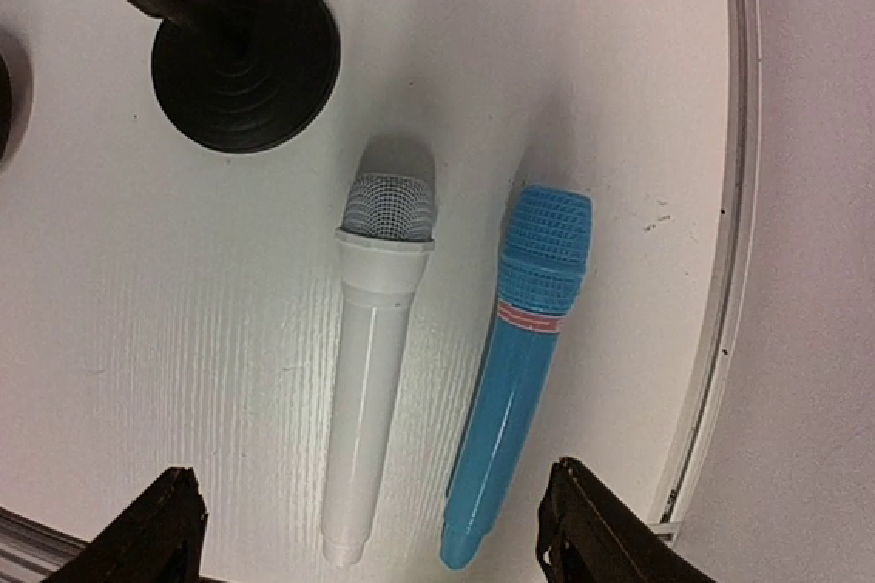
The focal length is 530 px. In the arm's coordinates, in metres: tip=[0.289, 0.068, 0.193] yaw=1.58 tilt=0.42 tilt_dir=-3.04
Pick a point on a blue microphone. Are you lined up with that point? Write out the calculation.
Blue microphone: pixel (547, 242)
Spot straight below the gripper: (383, 320)
Gap right in the image: about 0.079 m
Gap up in the image: about 0.037 m
Image right, in the arm's axes = (cos(yaw), sin(yaw)) = (cos(1.58), sin(1.58)) = (-0.009, 1.000)
Image up, in the arm's axes = (-sin(yaw), cos(yaw)) = (-1.000, -0.009)
Move = gap right * image right + gap up * image up = 0.079 * (-0.009, 1.000) + 0.037 * (-1.000, -0.009) = (-0.038, 0.079) m
New position = tip + move = (0.289, 0.068) + (-0.038, 0.079) = (0.251, 0.147) m
Length of the move = sqrt((-0.038)^2 + 0.079^2) = 0.088 m
Lined up (within 0.02 m)? 0.088 >= 0.02, so no
